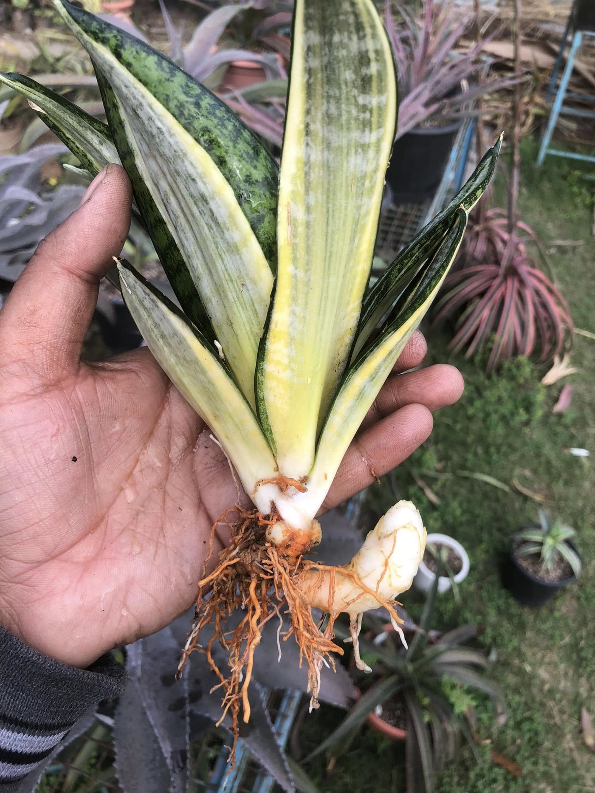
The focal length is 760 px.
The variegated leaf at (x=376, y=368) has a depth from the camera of 273 mm.
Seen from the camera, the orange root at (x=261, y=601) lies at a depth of 295 mm.
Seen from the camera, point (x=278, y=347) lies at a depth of 270 mm.
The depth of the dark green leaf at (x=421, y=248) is 281 mm.
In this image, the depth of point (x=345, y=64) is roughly 257 mm.
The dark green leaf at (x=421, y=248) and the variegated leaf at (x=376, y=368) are 48 mm apart.
